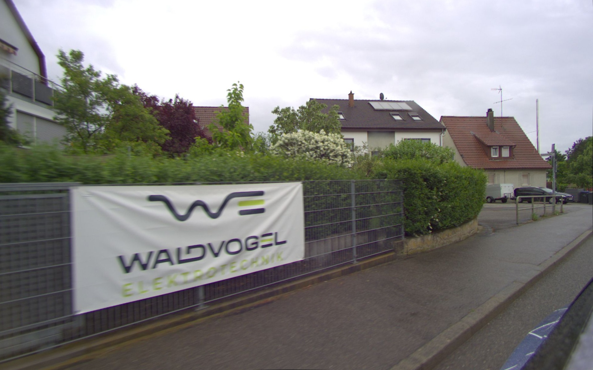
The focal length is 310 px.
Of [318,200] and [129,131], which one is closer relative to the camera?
[318,200]

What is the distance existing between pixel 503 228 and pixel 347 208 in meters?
7.39

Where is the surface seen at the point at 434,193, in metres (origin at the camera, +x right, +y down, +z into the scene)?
(2.85, 0.23, 6.15)

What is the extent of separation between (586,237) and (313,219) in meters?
7.93

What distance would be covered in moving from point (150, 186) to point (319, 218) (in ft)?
9.37

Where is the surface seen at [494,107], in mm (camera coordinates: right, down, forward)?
(23277, -8236, 35393)

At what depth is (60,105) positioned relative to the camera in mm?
9039

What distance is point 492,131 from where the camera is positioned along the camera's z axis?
34.7 m

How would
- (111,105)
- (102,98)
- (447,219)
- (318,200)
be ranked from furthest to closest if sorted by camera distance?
(102,98), (111,105), (447,219), (318,200)

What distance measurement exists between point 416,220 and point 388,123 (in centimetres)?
2650

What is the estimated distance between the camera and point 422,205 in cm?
584

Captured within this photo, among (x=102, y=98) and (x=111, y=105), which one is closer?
(x=111, y=105)

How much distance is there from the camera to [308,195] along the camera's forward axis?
4.56 metres

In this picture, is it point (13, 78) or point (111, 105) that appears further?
point (111, 105)

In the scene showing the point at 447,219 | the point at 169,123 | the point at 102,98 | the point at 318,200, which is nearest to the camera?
the point at 318,200

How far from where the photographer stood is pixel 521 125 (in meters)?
36.0

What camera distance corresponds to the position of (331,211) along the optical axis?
528 centimetres

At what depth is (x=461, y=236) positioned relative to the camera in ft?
24.1

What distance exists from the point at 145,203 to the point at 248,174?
63.1 inches

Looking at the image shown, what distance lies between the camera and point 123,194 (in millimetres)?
2702

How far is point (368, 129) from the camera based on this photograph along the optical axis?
2998cm

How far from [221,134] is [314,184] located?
4651 millimetres

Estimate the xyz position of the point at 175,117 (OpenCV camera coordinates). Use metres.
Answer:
(-5.50, -2.93, 14.41)
